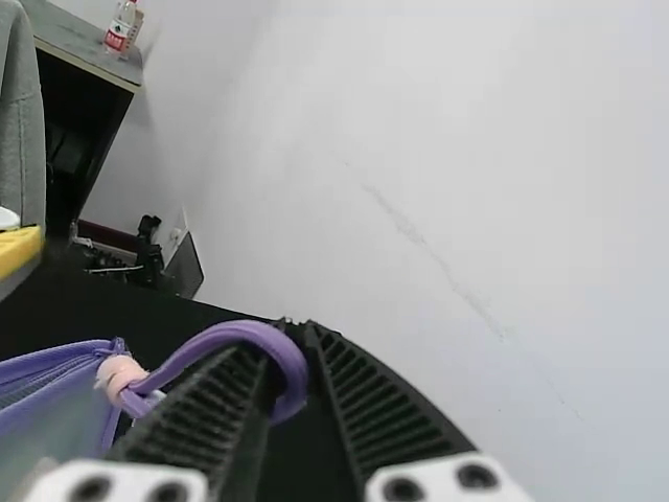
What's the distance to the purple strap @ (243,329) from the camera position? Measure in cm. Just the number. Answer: 12.2
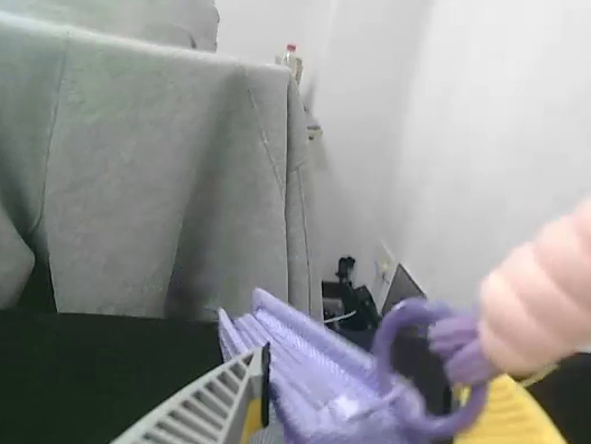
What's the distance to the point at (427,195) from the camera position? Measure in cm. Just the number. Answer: 157.7
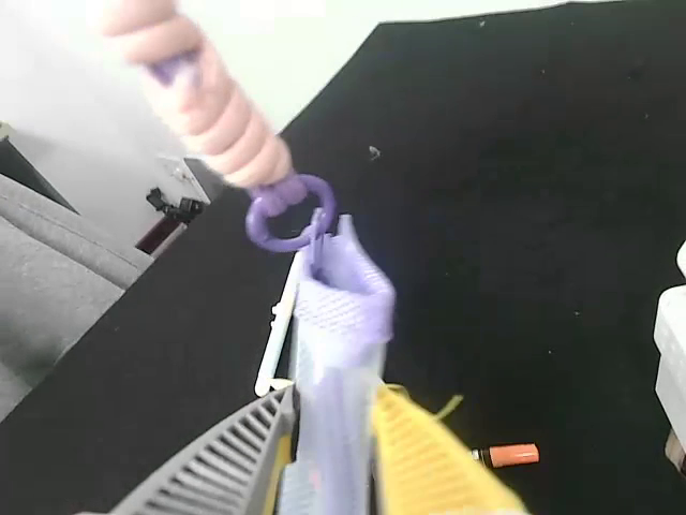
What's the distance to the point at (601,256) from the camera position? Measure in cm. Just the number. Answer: 33.3
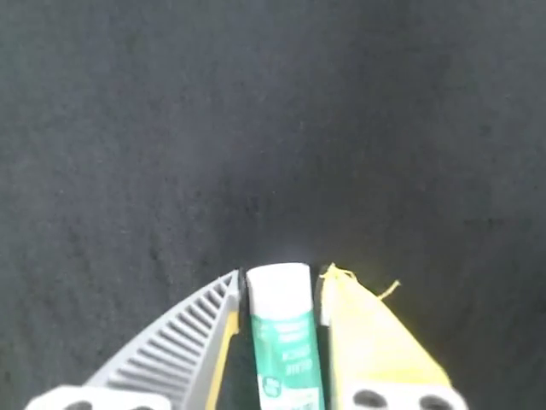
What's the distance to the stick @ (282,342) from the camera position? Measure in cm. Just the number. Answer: 11.8
